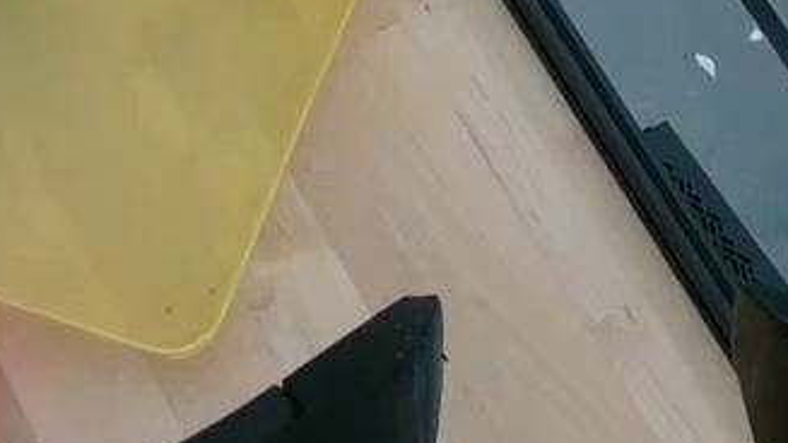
Input: How far sideways must you move the gripper to be aligned with the yellow tray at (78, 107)? Tell me briefly.
Output: 8.2 inches to the left, more or less.
Input: How far ahead of your fingertips is the yellow tray, counting only the way the gripper faces? Tell me briefly.
Output: Still 9.7 inches.
